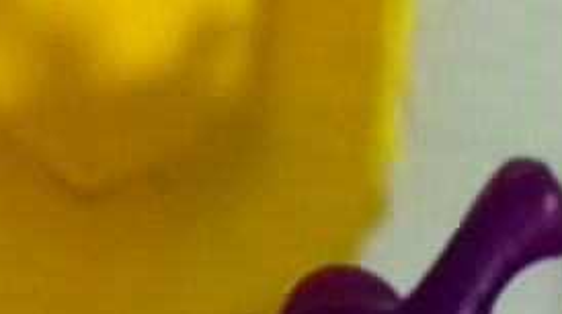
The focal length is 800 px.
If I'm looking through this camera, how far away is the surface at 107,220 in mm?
286

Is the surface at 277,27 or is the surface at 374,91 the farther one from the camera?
surface at 277,27

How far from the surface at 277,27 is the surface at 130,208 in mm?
85

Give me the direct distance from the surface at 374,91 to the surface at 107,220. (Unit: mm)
137

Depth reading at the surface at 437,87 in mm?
298

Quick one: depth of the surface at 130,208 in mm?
291

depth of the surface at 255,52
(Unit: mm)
291

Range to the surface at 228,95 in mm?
294

